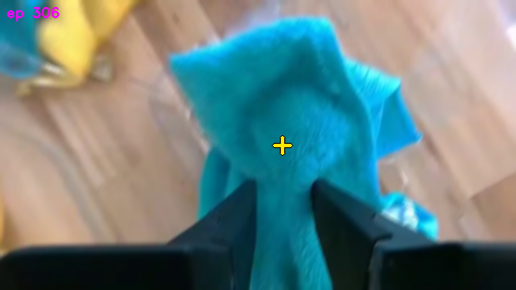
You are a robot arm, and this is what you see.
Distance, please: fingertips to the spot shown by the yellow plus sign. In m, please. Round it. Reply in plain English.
About 0.02 m.
